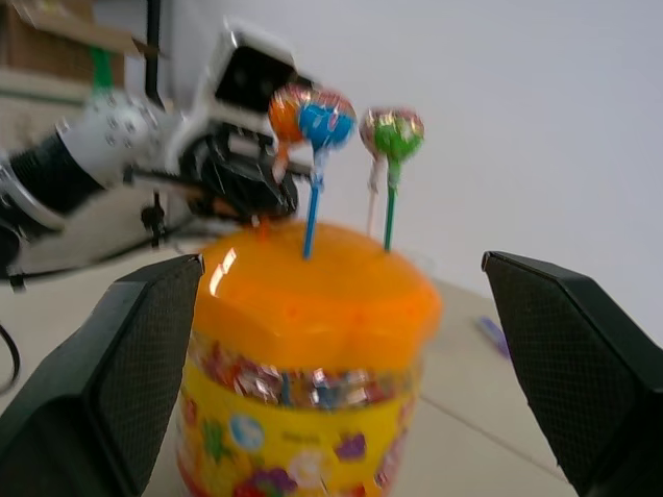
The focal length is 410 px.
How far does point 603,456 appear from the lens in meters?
0.064

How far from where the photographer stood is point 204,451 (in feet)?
0.657

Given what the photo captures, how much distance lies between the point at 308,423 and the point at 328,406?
0.039 feet

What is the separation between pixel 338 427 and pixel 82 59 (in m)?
1.031

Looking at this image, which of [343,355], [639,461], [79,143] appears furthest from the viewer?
[79,143]

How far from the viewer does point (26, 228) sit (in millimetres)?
299

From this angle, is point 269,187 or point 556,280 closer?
point 556,280

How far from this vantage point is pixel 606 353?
0.062 metres

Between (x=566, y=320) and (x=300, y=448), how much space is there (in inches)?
5.72

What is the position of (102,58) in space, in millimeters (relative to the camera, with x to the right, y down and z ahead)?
(-514, -426, 905)

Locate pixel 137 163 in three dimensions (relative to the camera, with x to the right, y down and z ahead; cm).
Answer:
(-14.3, -6.3, 30.0)

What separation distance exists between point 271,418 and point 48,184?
0.240 metres

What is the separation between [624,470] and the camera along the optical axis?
61 millimetres

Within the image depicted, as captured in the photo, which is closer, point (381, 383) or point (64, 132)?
point (381, 383)

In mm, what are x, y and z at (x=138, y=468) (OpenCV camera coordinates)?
(-31, 36, 66)

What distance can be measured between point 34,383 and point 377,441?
0.547 feet

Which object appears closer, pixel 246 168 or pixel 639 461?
pixel 639 461

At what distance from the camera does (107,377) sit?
0.057 metres

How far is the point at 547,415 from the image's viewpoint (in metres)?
0.076

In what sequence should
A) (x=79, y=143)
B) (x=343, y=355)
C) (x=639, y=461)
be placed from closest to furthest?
(x=639, y=461), (x=343, y=355), (x=79, y=143)

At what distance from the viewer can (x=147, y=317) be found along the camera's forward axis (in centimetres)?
6.9

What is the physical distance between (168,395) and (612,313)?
0.080 meters

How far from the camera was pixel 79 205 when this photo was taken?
0.312 metres
